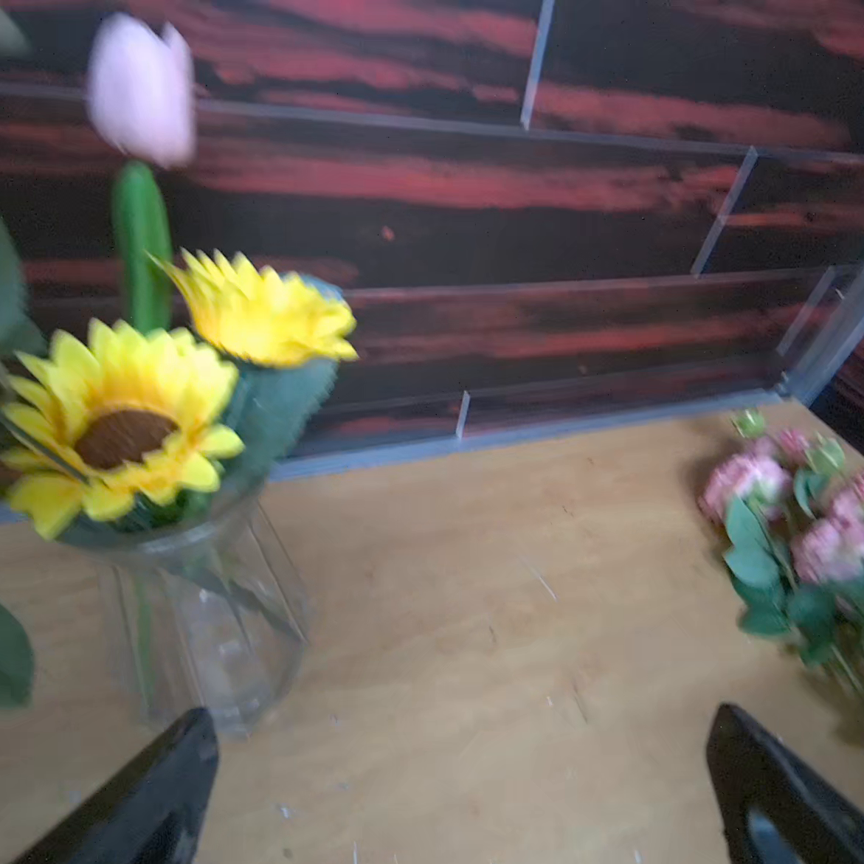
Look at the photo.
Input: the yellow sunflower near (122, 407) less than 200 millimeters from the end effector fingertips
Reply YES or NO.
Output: YES
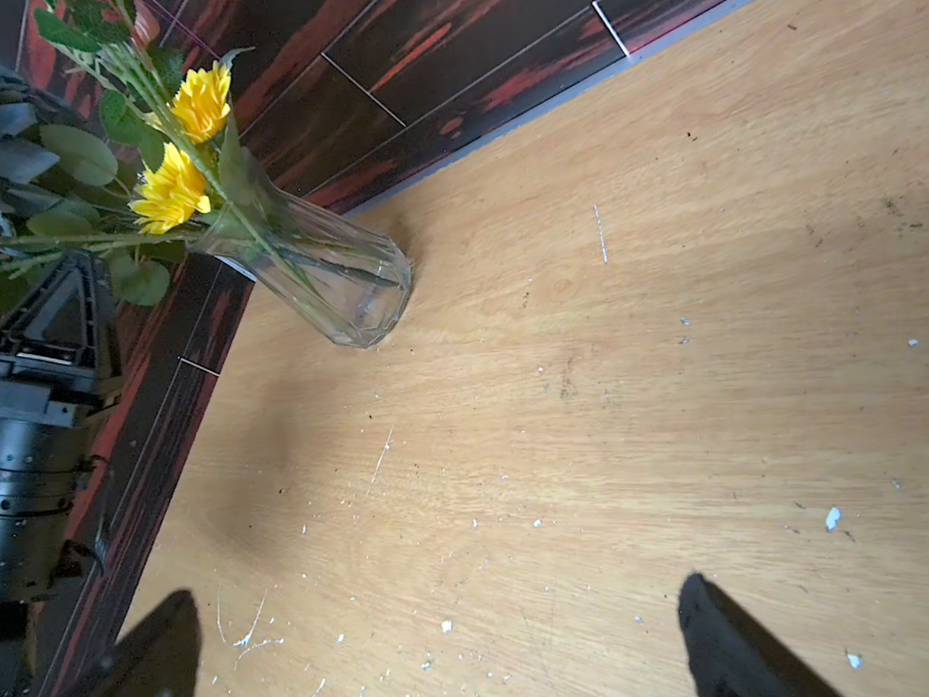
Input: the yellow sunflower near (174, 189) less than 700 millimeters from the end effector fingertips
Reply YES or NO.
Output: YES
